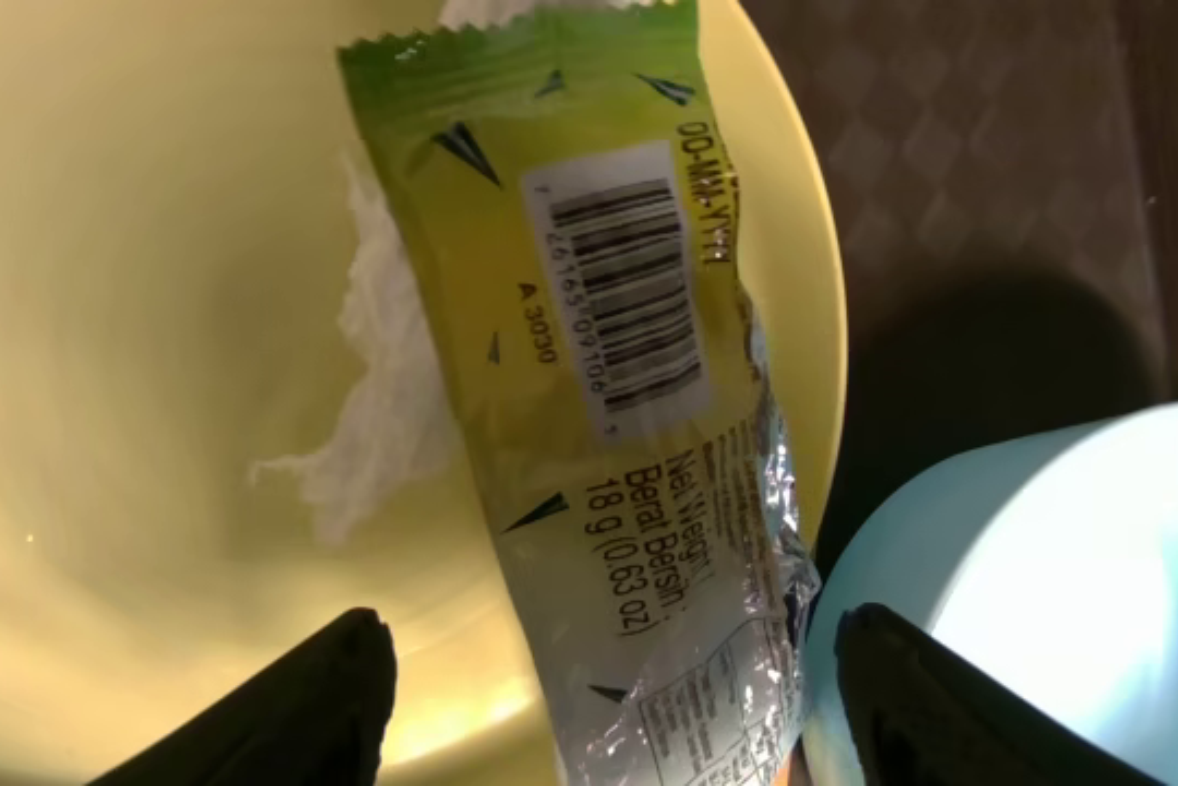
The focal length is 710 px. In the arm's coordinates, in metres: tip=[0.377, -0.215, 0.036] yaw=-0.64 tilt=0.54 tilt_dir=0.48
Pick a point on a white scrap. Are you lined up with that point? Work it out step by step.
White scrap: at (378, 415)
Going straight down, the gripper lands at: (603, 645)
Gap right in the picture ≈ -0.031 m
Gap up in the picture ≈ 0.030 m
Picture right, in the arm's axes = (cos(yaw), sin(yaw)) = (cos(-0.64), sin(-0.64)) = (0.802, -0.597)
Picture up, in the arm's axes = (-sin(yaw), cos(yaw)) = (0.597, 0.802)
Move = gap right × picture right + gap up × picture up = -0.031 × (0.802, -0.597) + 0.030 × (0.597, 0.802) = (-0.007, 0.043) m
Target = tip + move = (0.377, -0.215) + (-0.007, 0.043) = (0.370, -0.172) m
Distance to move = √((-0.007)² + 0.043²) = 0.044 m
Lined up (within 0.02 m)? 0.044 ≥ 0.02, so no
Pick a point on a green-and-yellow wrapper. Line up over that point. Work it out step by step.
Green-and-yellow wrapper: at (627, 415)
Going straight down, the gripper lands at: (603, 645)
Gap right in the picture ≈ -0.001 m
Gap up in the picture ≈ 0.032 m
Picture right, in the arm's axes = (cos(yaw), sin(yaw)) = (cos(-0.64), sin(-0.64)) = (0.802, -0.597)
Picture up, in the arm's axes = (-sin(yaw), cos(yaw)) = (0.597, 0.802)
Move = gap right × picture right + gap up × picture up = -0.001 × (0.802, -0.597) + 0.032 × (0.597, 0.802) = (0.018, 0.026) m
Target = tip + move = (0.377, -0.215) + (0.018, 0.026) = (0.395, -0.189) m
Distance to move = √(0.018² + 0.026²) = 0.032 m
Lined up to begin with (within 0.02 m)? 0.032 ≥ 0.02, so no
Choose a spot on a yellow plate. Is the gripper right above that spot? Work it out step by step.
Yellow plate: at (103, 374)
Going straight down, the gripper lands at: (603, 645)
Gap right in the picture ≈ -0.075 m
Gap up in the picture ≈ 0.037 m
Picture right, in the arm's axes = (cos(yaw), sin(yaw)) = (cos(-0.64), sin(-0.64)) = (0.802, -0.597)
Picture up, in the arm's axes = (-sin(yaw), cos(yaw)) = (0.597, 0.802)
Move = gap right × picture right + gap up × picture up = -0.075 × (0.802, -0.597) + 0.037 × (0.597, 0.802) = (-0.038, 0.074) m
Target = tip + move = (0.377, -0.215) + (-0.038, 0.074) = (0.339, -0.141) m
Distance to move = √((-0.038)² + 0.074²) = 0.083 m
Lined up (within 0.02 m)? 0.083 ≥ 0.02, so no
